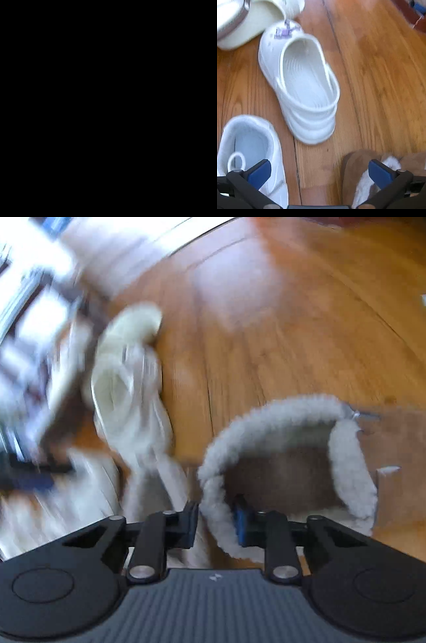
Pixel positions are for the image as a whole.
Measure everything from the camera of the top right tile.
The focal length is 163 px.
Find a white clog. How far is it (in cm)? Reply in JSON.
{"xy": [299, 85], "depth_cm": 26.1}
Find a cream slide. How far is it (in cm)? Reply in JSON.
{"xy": [264, 18], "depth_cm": 29.7}
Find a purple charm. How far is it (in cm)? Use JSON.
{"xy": [284, 32], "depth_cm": 27.2}
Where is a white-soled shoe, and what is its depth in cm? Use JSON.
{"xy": [219, 22], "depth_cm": 17.2}
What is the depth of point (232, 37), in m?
0.278
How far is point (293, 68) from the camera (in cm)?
26.3
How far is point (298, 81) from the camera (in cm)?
26.2
